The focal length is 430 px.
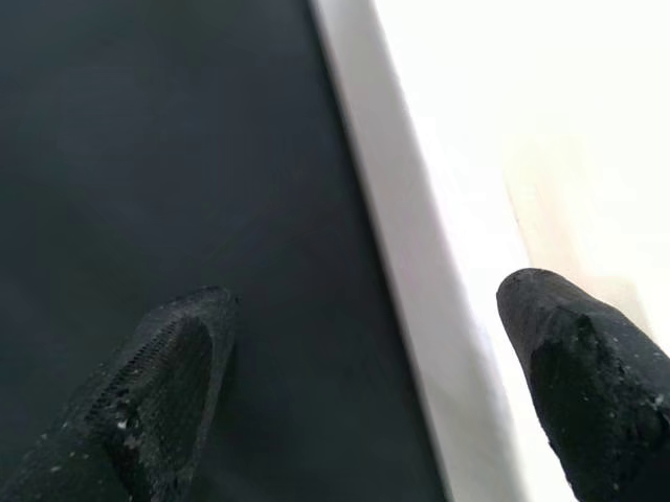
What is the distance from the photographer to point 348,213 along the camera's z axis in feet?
0.448

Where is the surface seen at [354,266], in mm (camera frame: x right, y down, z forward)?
(6, 6, 134)

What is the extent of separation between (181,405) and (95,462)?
1.7cm

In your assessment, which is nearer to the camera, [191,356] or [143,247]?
[191,356]

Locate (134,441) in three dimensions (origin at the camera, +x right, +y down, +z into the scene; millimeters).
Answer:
(-29, 28, 61)

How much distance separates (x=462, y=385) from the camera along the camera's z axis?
0.118 m

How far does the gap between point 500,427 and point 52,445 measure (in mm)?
96

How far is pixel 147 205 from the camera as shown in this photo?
0.123 m

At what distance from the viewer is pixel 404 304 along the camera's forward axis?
132 millimetres

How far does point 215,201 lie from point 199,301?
0.049 meters

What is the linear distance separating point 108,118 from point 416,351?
4.64 inches

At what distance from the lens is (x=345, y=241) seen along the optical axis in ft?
0.442

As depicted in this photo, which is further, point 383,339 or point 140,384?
point 383,339

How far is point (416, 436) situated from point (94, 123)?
135 millimetres

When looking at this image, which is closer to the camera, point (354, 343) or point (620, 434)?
point (620, 434)

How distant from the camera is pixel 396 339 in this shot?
132 millimetres

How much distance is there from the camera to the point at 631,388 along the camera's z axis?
0.059 meters

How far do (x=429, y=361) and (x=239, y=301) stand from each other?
5.8 centimetres

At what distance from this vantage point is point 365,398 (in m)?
0.125

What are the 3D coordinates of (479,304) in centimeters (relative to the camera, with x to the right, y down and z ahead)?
(3.9, 1.6, 11.5)

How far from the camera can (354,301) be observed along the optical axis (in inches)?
5.18
